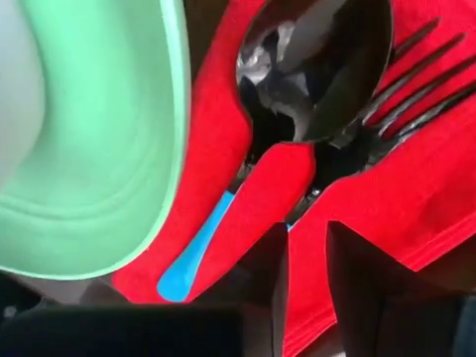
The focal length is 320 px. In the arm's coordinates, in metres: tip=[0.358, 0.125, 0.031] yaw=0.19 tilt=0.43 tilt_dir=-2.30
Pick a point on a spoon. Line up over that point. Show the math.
Spoon: pixel (300, 73)
Spot straight below the gripper: (325, 193)
Offset right in the picture ≈ -0.011 m
Offset up in the picture ≈ 0.047 m
Picture right, in the arm's axes = (cos(yaw), sin(yaw)) = (cos(0.19), sin(0.19)) = (0.982, 0.189)
Picture up, in the arm's axes = (-sin(yaw), cos(yaw)) = (-0.189, 0.982)
Move = offset right · picture right + offset up · picture up = -0.011 · (0.982, 0.189) + 0.047 · (-0.189, 0.982) = (-0.020, 0.044) m
Goal = tip + move = (0.358, 0.125) + (-0.020, 0.044) = (0.338, 0.169) m
Length of the move = √((-0.020)² + 0.044²) = 0.048 m
Lined up before the move (within 0.02 m)? 0.048 ≥ 0.02, so no
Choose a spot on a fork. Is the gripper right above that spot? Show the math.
Fork: pixel (377, 147)
Spot straight below the gripper: (325, 193)
Offset right in the picture ≈ 0.017 m
Offset up in the picture ≈ 0.023 m
Picture right, in the arm's axes = (cos(yaw), sin(yaw)) = (cos(0.19), sin(0.19)) = (0.982, 0.189)
Picture up, in the arm's axes = (-sin(yaw), cos(yaw)) = (-0.189, 0.982)
Move = offset right · picture right + offset up · picture up = 0.017 · (0.982, 0.189) + 0.023 · (-0.189, 0.982) = (0.012, 0.026) m
Goal = tip + move = (0.358, 0.125) + (0.012, 0.026) = (0.370, 0.151) m
Length of the move = √(0.012² + 0.026²) = 0.029 m
Lined up (within 0.02 m)? 0.029 ≥ 0.02, so no
